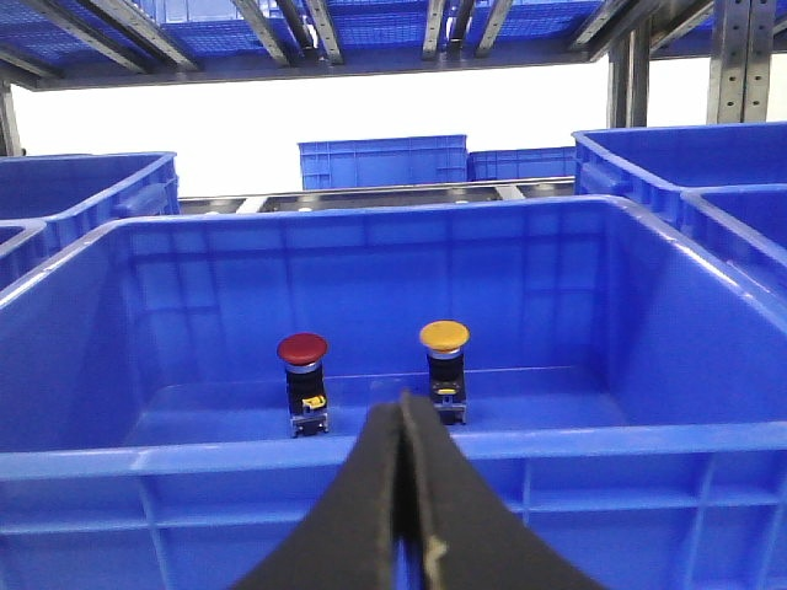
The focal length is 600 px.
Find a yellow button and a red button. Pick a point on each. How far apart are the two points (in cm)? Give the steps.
Yellow button: pixel (443, 336), depth ≈ 46.6 cm
Red button: pixel (304, 350), depth ≈ 46.2 cm
Offset in the image plane ≈ 10.7 cm
Depth offset = 46.6 - 46.2 = 0.4 cm
Total distance = √(offset in the image plane² + depth offset²) = √(10.7² + 0.4²) = 10.7 cm
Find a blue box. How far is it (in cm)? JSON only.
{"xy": [295, 460], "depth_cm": 21.0}
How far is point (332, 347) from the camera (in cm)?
54.5
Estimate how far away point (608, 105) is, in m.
1.940
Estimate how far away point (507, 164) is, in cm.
183.8
